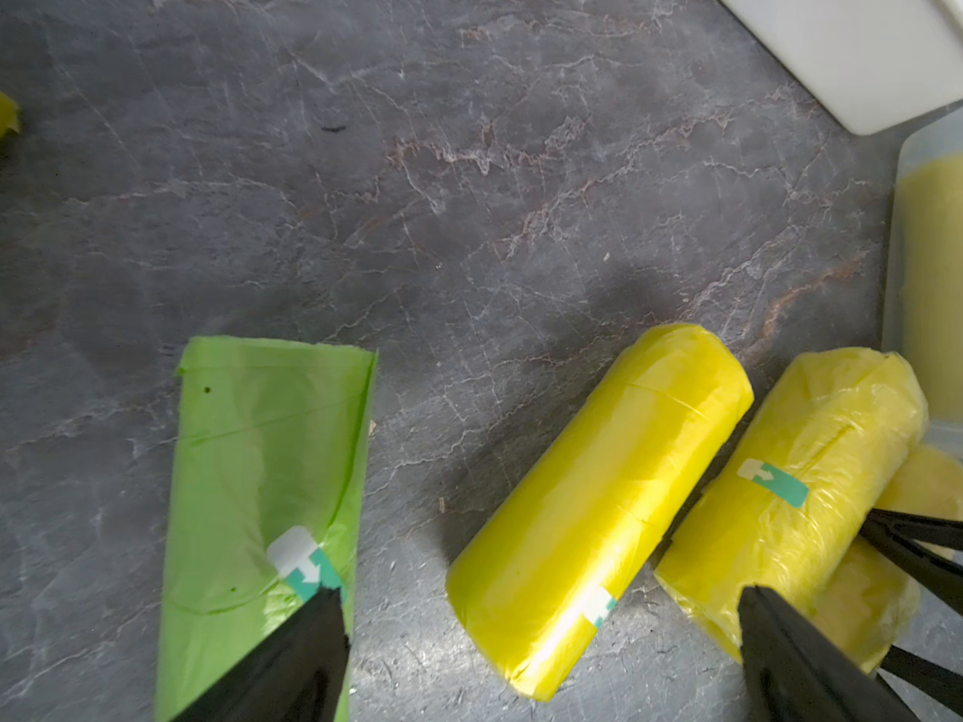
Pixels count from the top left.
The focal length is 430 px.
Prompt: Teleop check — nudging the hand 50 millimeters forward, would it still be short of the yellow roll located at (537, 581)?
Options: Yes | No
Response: No

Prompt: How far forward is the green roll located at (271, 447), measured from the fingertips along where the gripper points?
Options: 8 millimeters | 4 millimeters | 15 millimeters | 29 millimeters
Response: 29 millimeters

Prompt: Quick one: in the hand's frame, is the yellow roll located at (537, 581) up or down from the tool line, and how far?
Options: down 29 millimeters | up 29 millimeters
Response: down 29 millimeters

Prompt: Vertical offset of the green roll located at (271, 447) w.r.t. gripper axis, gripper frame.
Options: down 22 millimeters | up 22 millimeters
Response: up 22 millimeters

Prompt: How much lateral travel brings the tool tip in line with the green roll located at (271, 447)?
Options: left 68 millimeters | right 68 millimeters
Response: left 68 millimeters

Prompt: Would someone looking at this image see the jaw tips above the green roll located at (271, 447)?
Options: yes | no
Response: no

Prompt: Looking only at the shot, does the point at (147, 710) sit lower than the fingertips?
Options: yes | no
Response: yes

